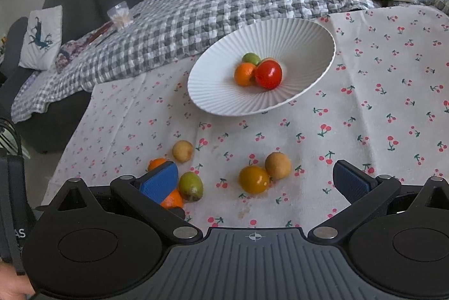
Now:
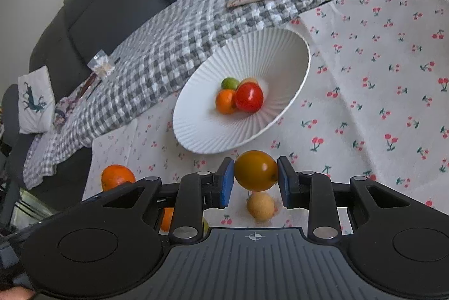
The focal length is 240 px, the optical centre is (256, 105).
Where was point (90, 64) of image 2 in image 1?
[110, 12]
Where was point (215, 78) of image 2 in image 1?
[236, 51]
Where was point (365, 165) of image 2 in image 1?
[366, 158]
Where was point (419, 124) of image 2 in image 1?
[420, 135]
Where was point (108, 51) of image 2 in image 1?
[129, 4]
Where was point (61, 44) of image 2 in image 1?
out of view
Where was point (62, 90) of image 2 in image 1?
[71, 33]
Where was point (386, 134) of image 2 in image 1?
[389, 136]
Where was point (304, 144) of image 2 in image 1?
[312, 128]
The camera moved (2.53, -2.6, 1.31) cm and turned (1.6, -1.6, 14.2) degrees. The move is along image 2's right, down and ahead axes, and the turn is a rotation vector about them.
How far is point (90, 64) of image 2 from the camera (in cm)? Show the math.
In image 1: (110, 12)
Lens distortion: too large to triangulate
Estimated depth ≈ 62.1 cm
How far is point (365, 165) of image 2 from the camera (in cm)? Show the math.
In image 1: (366, 158)
Lens distortion: too large to triangulate
Estimated depth ≈ 20.2 cm
